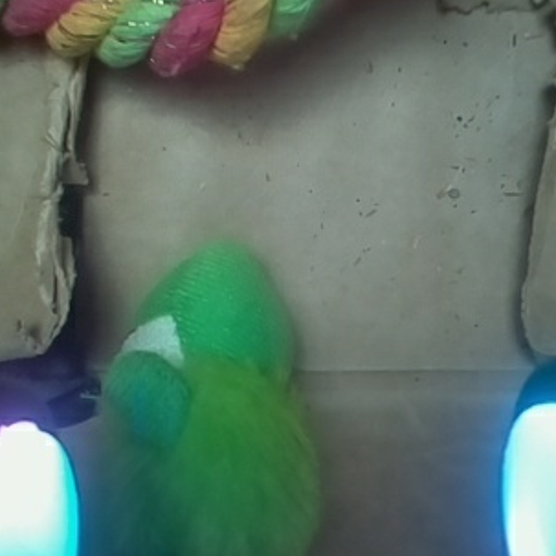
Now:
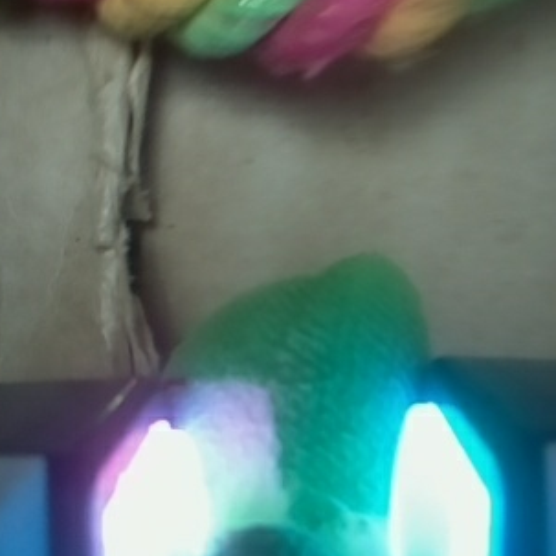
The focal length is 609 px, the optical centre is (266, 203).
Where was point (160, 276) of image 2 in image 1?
[97, 232]
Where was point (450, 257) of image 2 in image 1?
[319, 228]
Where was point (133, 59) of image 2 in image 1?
[73, 72]
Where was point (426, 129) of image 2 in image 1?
[298, 129]
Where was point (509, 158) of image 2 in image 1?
[363, 153]
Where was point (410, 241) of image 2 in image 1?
[286, 214]
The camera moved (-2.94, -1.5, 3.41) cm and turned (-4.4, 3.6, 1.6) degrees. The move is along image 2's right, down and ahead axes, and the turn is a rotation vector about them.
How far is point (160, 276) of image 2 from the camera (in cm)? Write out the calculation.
In image 1: (97, 232)
Lens distortion: small
Corrected for the turn = (97, 232) rotated by (4.4, -3.6, -1.6) degrees = (55, 191)
Parallax in x = 55 − 160 = -105 px
Pixels from centre = 55 − 266 = -211 px
Depth = (focal length × move right − pixels from centre × move ahead) / parallax = (609 × (-2.94) − (-211) × 3.41) / (-105) = (-1790.46 − (-719.51)) / (-105) = -1070.95 / (-105) = 10.2 cm
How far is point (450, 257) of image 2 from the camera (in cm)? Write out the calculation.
In image 1: (319, 228)
Lens distortion: small
Corrected for the turn = (319, 228) rotated by (4.4, -3.6, -1.6) degrees = (281, 180)
Parallax in x = 281 − 450 = -169 px
Pixels from centre = 281 − 266 = 15 px
Depth = (focal length × move right − pixels from centre × move ahead) / parallax = (609 × (-2.94) − 15 × 3.41) / (-169) = (-1790.46 − 51.15) / (-169) = -1841.61 / (-169) = 10.9 cm
